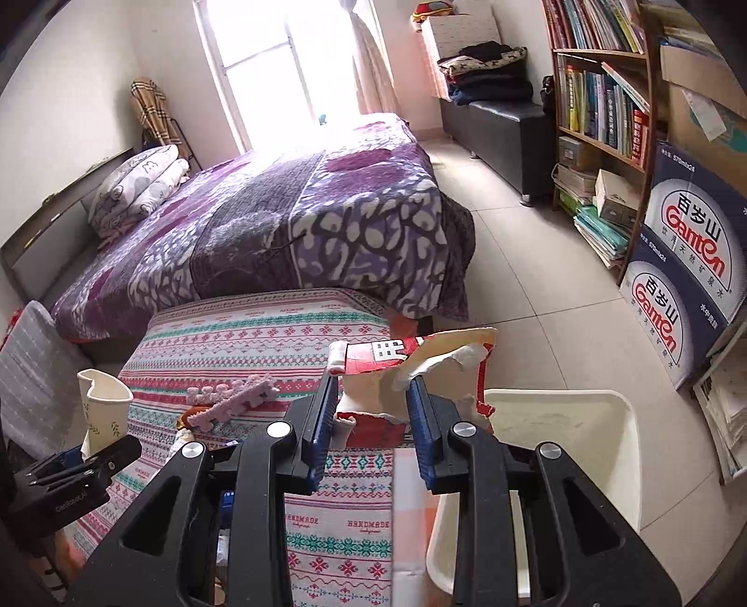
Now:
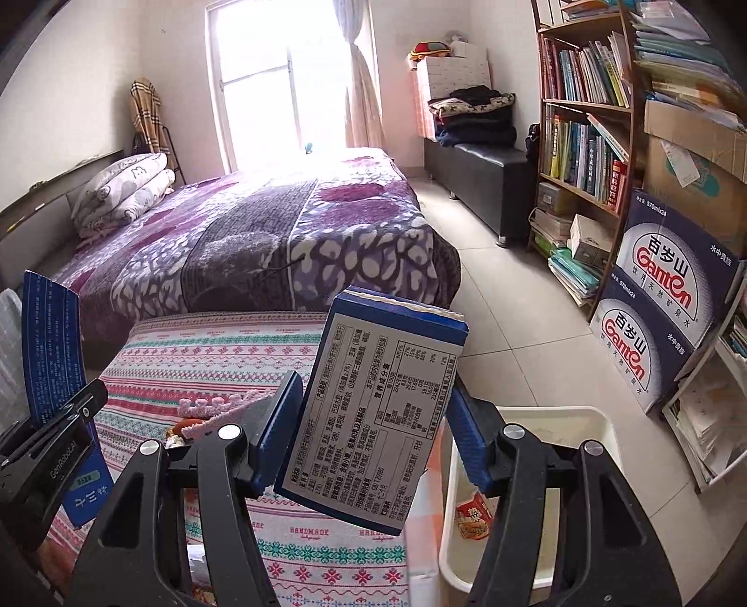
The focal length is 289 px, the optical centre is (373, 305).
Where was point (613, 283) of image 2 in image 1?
[642, 244]
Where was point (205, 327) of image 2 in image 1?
[214, 313]
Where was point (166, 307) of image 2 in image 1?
[180, 296]
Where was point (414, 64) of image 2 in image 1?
[418, 25]
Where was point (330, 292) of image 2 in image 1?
[335, 266]
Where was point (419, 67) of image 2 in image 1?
[423, 27]
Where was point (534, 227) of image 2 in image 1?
[557, 184]
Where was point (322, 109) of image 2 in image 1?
[331, 80]
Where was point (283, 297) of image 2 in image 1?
[289, 275]
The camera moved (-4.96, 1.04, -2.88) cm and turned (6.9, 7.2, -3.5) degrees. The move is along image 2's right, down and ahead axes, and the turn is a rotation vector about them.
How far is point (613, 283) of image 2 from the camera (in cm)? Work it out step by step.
In image 1: (642, 244)
Lens distortion: too large to triangulate
Depth ≈ 60.5 cm
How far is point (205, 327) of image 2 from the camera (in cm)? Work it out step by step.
In image 1: (214, 313)
Lens distortion: too large to triangulate
Depth ≈ 48.0 cm
